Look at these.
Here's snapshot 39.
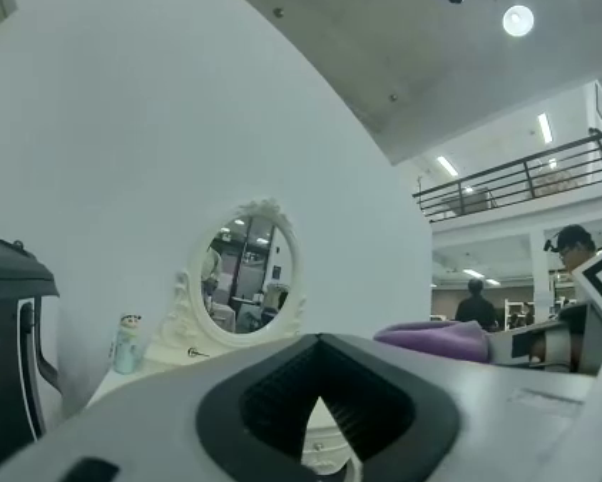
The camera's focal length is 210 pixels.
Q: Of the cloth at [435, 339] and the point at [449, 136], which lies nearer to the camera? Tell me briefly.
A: The cloth at [435, 339] is nearer the lens.
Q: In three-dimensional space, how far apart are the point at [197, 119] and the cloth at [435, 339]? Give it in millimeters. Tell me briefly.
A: That's roughly 1223 mm.
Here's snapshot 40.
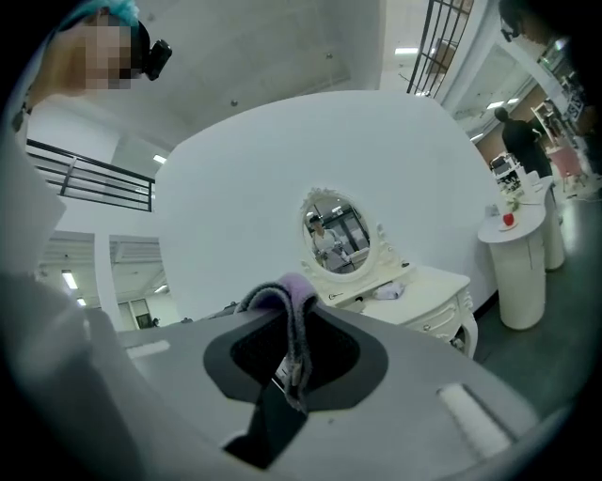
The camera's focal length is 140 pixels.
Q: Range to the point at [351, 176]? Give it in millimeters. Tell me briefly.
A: About 977 mm.
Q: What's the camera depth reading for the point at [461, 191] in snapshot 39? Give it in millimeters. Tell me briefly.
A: Close to 3454 mm.
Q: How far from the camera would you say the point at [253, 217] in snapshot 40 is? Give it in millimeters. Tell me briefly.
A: The point at [253, 217] in snapshot 40 sits about 1153 mm away.
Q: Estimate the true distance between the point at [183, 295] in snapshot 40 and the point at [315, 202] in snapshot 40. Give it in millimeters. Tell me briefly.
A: That's roughly 1907 mm.
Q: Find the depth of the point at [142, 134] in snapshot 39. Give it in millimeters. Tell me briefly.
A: I'd estimate 796 mm.
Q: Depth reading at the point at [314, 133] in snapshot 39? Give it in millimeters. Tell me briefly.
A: Somewhere near 1341 mm.
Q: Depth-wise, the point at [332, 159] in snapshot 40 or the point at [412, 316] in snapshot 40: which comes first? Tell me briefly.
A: The point at [412, 316] in snapshot 40 is closer.
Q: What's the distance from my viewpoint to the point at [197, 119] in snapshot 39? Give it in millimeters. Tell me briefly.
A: Close to 939 mm.
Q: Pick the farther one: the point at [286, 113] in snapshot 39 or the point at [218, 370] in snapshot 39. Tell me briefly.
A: The point at [286, 113] in snapshot 39 sits farther back.
